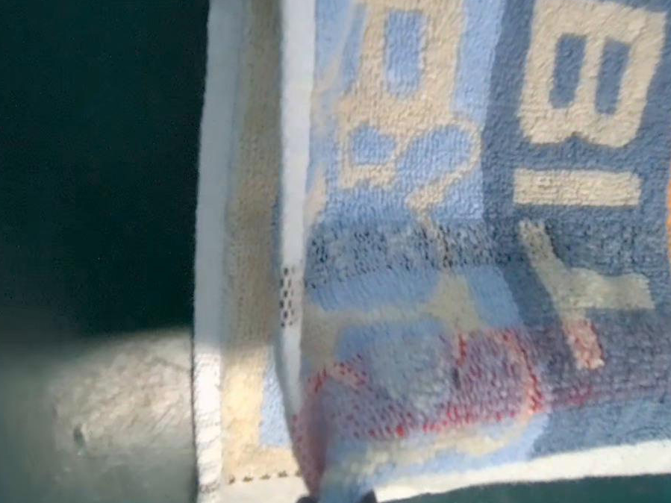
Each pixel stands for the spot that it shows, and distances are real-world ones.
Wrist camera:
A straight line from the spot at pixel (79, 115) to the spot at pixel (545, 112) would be 10.7 centimetres long.
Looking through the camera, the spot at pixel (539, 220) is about 12.9 centimetres away.
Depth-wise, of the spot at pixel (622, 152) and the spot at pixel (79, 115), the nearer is the spot at pixel (79, 115).
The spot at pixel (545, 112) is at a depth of 12.3 centimetres.
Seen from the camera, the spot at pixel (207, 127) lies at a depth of 10.5 centimetres.
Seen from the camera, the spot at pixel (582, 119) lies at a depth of 12.8 centimetres.
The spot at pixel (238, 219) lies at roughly 10.9 centimetres from the camera.
